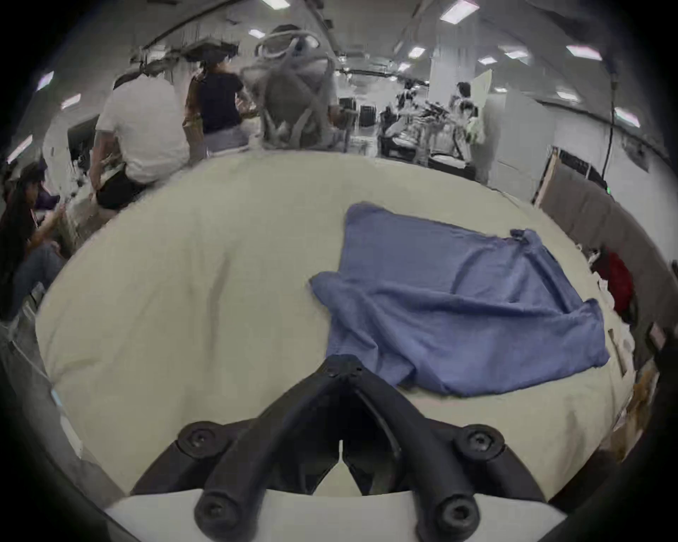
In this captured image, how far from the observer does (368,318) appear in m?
0.197

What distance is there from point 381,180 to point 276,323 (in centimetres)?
50.7

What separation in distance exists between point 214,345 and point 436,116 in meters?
3.370

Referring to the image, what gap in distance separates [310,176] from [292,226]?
0.918ft

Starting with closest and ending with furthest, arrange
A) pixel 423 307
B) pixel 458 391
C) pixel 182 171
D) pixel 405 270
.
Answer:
pixel 458 391
pixel 423 307
pixel 405 270
pixel 182 171

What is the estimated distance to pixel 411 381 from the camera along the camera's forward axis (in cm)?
15.6

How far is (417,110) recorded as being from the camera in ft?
7.897

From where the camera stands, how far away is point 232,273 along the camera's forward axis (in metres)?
0.231

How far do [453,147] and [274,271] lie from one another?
3.412 metres

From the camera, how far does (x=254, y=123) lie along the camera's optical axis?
1.086m

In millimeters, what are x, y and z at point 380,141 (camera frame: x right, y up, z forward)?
(701, 2215, 2919)

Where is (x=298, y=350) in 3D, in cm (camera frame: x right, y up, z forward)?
(-3.7, -7.1, 16.9)

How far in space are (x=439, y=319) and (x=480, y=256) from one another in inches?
7.43

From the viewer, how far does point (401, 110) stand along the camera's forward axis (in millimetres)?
2520

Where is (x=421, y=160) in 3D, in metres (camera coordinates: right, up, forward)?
(1.428, 1.955, 2.997)

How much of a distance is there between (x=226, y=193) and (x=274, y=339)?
0.413 metres

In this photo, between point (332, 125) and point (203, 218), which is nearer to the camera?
point (203, 218)

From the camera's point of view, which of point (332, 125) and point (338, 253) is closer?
point (338, 253)

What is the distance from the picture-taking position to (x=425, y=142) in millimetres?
2930

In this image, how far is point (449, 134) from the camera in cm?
222.0

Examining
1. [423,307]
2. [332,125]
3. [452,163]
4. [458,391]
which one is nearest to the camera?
[458,391]

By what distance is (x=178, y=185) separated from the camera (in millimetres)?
500

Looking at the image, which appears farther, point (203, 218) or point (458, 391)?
point (203, 218)
